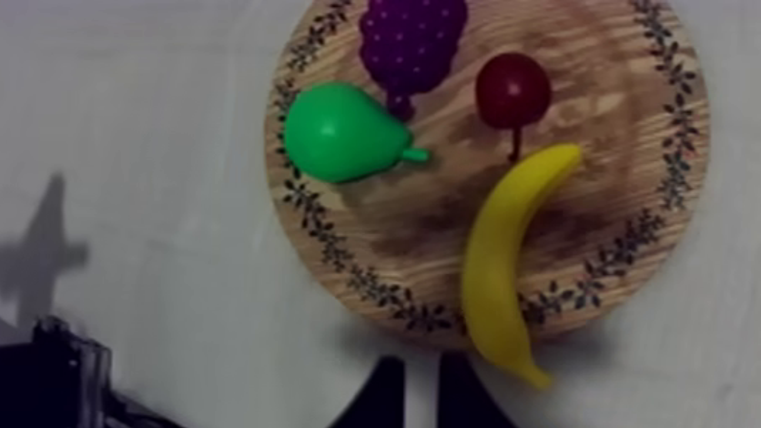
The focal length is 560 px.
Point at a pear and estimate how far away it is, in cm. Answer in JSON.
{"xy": [338, 133], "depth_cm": 32.2}
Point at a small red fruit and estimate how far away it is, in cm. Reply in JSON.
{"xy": [513, 89], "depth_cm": 31.2}
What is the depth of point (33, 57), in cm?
46.0
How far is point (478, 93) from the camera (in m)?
0.32
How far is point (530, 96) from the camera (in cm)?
31.5
